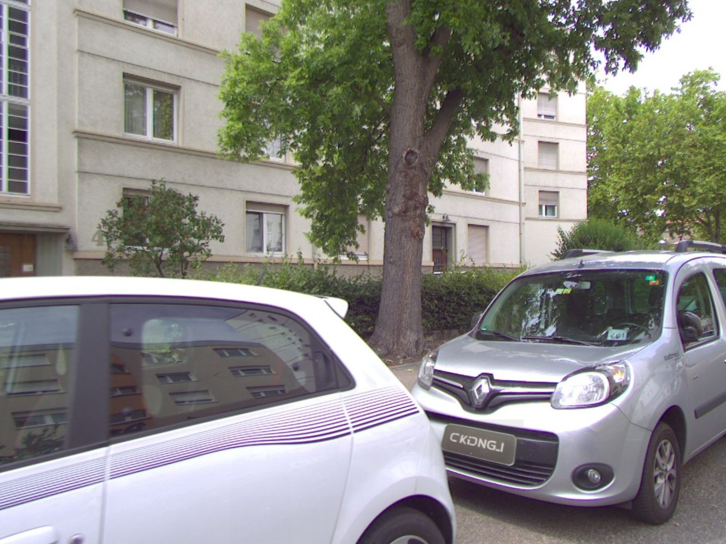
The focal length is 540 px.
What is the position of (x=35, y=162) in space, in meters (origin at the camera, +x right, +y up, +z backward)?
(-8.12, 2.60, -13.26)

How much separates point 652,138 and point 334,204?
3901 centimetres

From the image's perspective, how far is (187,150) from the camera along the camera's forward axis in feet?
50.7

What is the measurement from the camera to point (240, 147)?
10.00m

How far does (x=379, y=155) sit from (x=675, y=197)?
35731mm

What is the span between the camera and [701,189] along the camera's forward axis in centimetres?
3804

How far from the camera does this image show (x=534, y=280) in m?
5.15

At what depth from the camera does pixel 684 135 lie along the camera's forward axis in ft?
132

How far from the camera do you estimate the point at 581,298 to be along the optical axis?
5.40 meters

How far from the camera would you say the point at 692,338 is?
3.93m

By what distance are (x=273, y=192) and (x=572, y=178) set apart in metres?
24.5

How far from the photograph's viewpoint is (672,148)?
38.9m

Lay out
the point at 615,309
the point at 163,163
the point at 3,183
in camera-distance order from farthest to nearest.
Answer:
the point at 163,163 > the point at 3,183 > the point at 615,309

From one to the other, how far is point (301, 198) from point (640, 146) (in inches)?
1461

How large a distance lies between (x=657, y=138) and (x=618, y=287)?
3872 centimetres

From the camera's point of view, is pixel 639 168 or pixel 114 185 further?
pixel 639 168

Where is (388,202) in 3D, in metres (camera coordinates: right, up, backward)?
(0.43, 1.18, -9.50)

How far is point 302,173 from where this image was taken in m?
10.7

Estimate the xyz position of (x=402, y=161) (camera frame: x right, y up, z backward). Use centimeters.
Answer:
(66, 181, -924)

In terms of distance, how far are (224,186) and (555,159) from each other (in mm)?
24908

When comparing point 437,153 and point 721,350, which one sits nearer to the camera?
point 721,350

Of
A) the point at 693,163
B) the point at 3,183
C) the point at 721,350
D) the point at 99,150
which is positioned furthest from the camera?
the point at 693,163

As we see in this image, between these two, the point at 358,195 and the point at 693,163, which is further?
the point at 693,163
